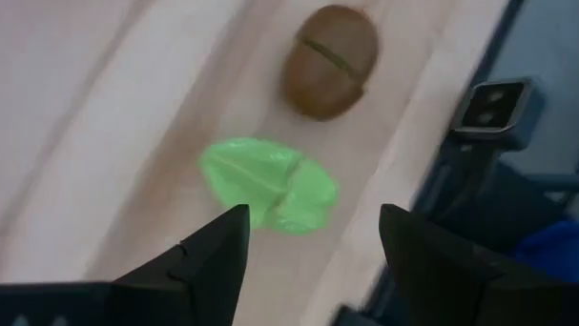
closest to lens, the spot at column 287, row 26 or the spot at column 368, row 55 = the spot at column 368, row 55
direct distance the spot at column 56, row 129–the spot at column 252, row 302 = 15.2 centimeters
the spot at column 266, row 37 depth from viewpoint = 19.4 centimeters
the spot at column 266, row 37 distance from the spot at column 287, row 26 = 1.7 centimeters
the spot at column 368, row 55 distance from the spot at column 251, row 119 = 7.8 centimeters
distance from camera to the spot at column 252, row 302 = 20.1 centimeters
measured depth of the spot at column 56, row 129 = 15.8 centimeters
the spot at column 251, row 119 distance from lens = 19.4 centimeters
